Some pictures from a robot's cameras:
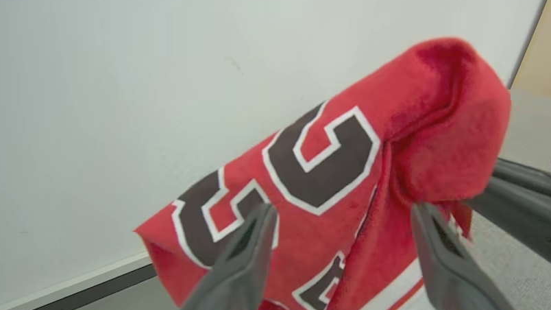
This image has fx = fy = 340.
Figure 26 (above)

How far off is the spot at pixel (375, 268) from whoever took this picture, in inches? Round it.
5 inches
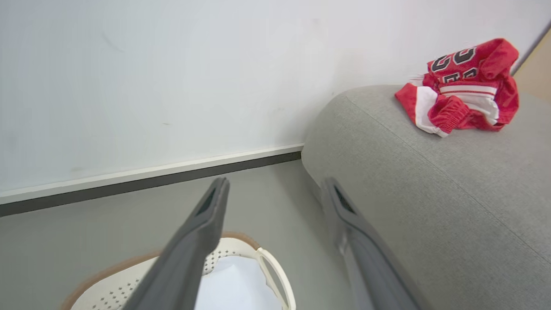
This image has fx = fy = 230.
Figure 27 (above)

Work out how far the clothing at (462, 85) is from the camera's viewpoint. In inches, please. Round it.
16 inches
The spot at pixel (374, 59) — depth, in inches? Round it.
27 inches
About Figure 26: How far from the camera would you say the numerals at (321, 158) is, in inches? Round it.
5 inches
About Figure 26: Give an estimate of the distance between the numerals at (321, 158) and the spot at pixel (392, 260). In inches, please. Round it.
2 inches
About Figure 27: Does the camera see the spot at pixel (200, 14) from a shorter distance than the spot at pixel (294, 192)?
yes
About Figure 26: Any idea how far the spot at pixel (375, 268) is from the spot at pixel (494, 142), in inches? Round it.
3 inches
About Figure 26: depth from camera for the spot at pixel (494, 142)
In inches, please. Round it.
4 inches
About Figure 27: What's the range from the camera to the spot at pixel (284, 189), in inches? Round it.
28 inches
